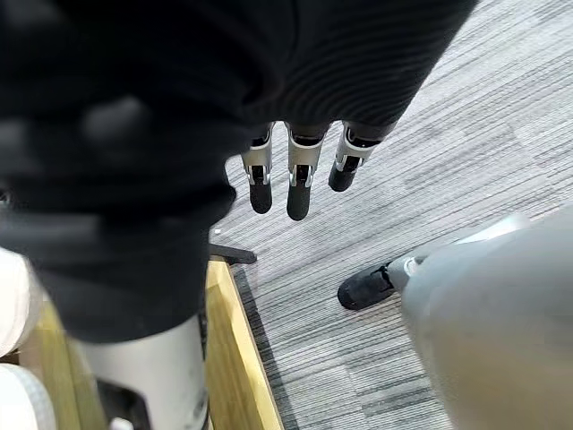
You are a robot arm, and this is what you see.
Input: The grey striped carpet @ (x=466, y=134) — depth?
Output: About 50.0 cm from the camera.
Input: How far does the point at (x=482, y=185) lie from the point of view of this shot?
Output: Around 48.0 cm.
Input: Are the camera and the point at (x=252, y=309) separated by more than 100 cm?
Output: no
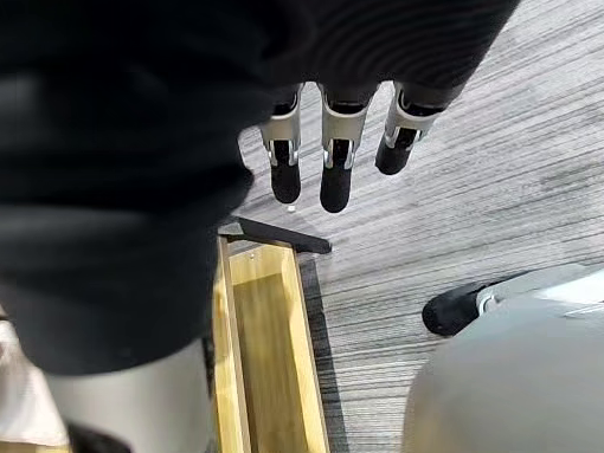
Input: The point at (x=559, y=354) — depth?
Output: About 11.7 cm from the camera.
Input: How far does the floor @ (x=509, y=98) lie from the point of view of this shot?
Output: Around 53.4 cm.
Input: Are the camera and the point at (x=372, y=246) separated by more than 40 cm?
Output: yes
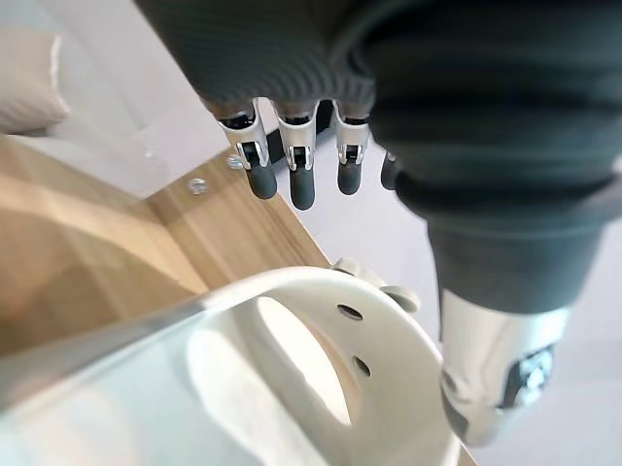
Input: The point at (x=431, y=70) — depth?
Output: About 4.3 cm from the camera.
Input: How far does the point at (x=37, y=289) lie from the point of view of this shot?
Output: Around 7.7 cm.
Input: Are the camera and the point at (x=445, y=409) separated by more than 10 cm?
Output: no
